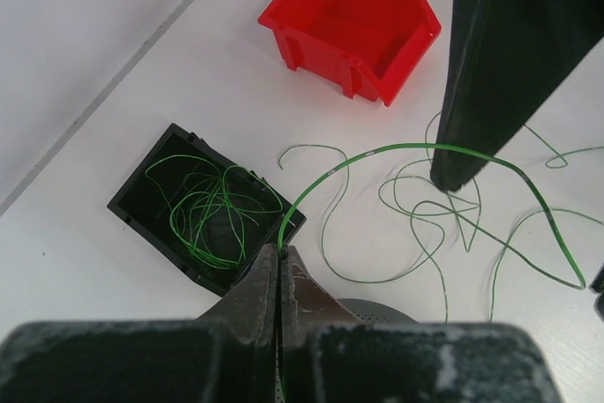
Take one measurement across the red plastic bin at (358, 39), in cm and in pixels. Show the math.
Physical span ≈ 17.7 cm
Edge pixels: (280, 50), (426, 50)
Span in the image = 426 − 280 = 146 px
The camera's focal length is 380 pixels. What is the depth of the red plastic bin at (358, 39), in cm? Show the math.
Depth = focal length × physical span ÷ span in the image = 380 × 17.7 ÷ 146 = 46.1 cm
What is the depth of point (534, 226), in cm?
39.1
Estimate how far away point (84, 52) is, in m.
0.53
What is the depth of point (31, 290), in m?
0.50
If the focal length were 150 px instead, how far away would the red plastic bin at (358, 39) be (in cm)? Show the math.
Depth = focal length × physical span ÷ span in the image = 150 × 17.7 ÷ 146 = 18.2 cm
